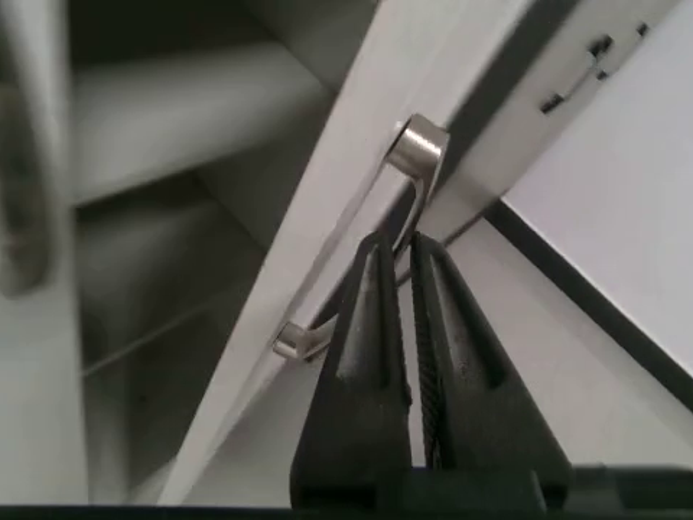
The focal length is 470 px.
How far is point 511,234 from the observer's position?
3.847 feet

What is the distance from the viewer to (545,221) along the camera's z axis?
1.13 metres

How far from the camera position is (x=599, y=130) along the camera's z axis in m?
1.00

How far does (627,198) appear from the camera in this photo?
3.304 ft

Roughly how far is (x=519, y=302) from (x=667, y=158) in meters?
0.44

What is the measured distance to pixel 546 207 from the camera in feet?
3.67

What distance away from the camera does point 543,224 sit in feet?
3.73

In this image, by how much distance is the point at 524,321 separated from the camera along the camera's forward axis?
1085mm

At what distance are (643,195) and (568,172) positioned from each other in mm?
164

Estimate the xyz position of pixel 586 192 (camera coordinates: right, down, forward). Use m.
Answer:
(0.540, -0.151, 1.042)

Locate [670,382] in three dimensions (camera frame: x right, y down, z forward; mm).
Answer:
(739, 279, 1039)

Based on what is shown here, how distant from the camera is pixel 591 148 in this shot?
1010 mm

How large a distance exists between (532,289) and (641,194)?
0.32 metres

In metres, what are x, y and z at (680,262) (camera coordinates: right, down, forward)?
(0.723, 0.005, 0.988)

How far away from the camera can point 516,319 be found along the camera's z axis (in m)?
1.08
